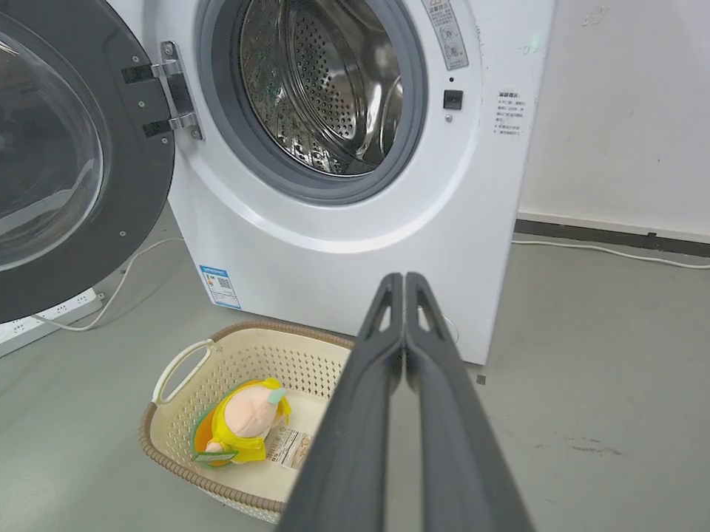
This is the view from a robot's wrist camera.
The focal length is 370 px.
distance from camera to point (574, 304)? No need to be exact.
783mm
Locate the white power strip and estimate the distance from the camera (mm).
(35, 328), 869mm
What depth does the camera see point (119, 66) at? No need to be exact.
491mm
